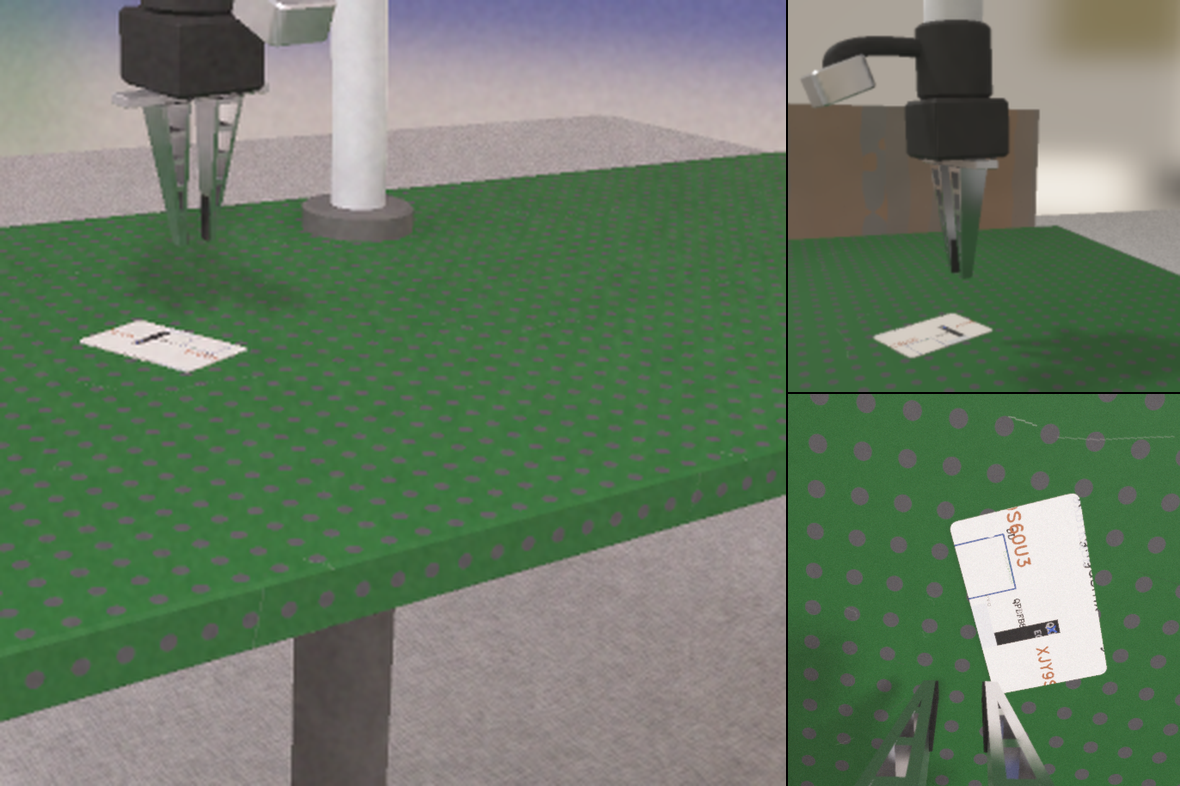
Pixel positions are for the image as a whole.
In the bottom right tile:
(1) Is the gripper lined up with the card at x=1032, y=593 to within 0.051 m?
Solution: Yes
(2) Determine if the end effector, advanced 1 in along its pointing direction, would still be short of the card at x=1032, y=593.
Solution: Yes
